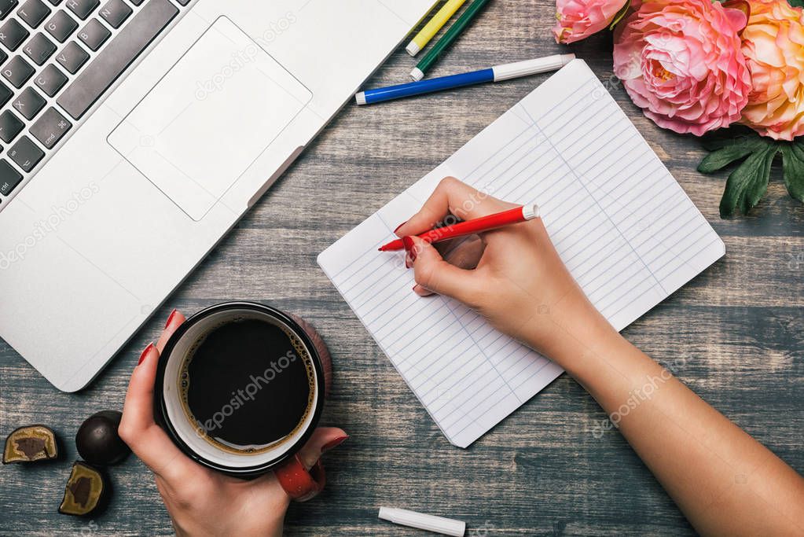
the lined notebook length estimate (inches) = 8.4
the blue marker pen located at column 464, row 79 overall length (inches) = 5.7
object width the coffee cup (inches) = 3.8
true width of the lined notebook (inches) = 5.9
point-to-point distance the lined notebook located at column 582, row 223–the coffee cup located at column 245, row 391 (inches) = 9.3
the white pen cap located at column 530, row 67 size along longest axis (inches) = 2.1
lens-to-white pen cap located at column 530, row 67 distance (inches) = 19.8
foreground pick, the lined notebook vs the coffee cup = coffee cup
